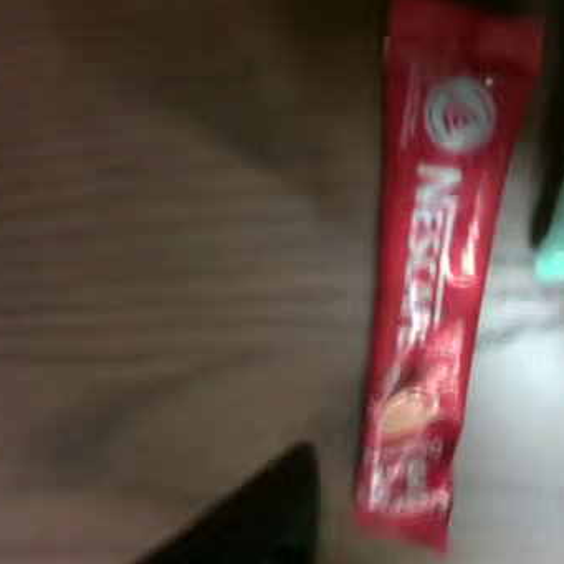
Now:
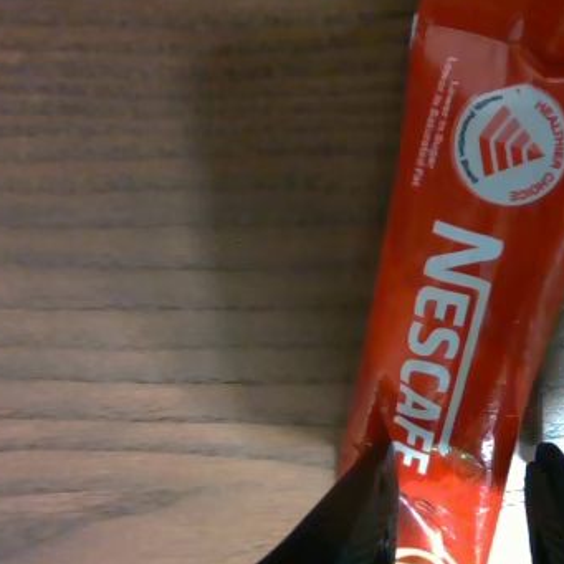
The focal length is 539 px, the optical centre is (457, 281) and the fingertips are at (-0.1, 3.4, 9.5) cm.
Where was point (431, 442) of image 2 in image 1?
[429, 315]
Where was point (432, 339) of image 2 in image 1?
[423, 243]
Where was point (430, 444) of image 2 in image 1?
[428, 317]
